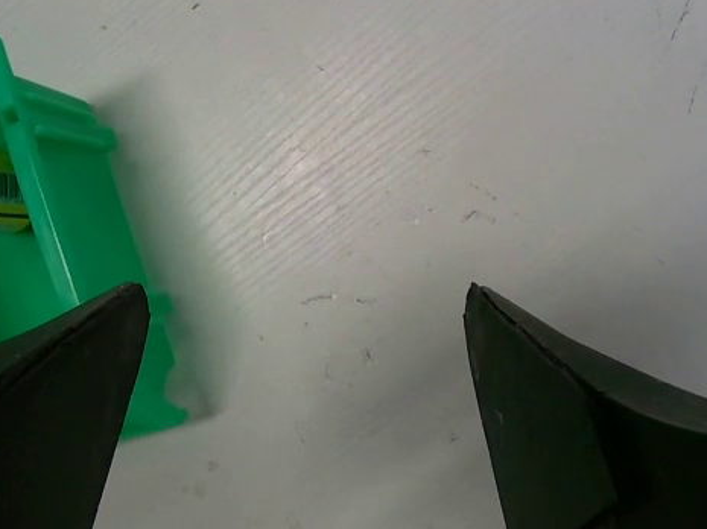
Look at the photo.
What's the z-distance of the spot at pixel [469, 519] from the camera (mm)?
Around 290 millimeters
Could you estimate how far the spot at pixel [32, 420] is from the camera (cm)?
Around 9.2 centimeters
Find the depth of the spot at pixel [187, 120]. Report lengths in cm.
Around 29.8 centimeters
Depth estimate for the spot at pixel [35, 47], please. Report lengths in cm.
Around 30.7 centimeters
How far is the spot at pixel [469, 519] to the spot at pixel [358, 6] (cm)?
Around 25.1 centimeters
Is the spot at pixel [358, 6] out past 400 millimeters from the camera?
Nope
